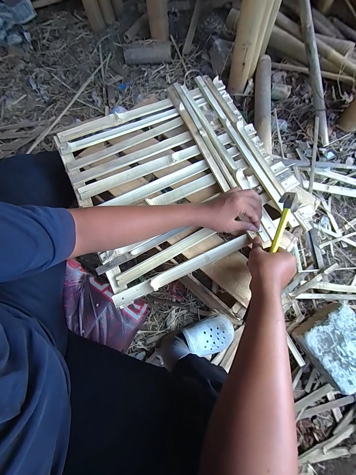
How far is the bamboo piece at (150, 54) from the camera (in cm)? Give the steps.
Opposite edges: (123, 54), (171, 51)
Actual size ~ 26.4 cm
Apparent size = sqrt((171 - 123)**2 + (54 - 51)**2) = 48 px
Focal length ~ 200 px
Depth = focal length * actual size / apparent size = 200 * 26.4 / 48 = 110.0 cm
